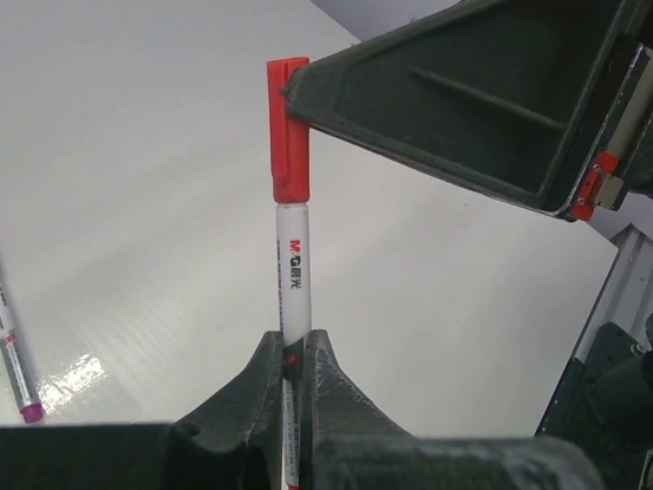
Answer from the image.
In the real scene, the point at (121, 312) and the point at (514, 108) are separated by 273 millimetres, point to point.
Of the point at (121, 312) and the point at (484, 387), the one farther from the camera is the point at (484, 387).
In this image, the depth of the point at (514, 108) is roughly 136 millimetres.
In camera coordinates, the point at (60, 358) has a depth of 277 millimetres.
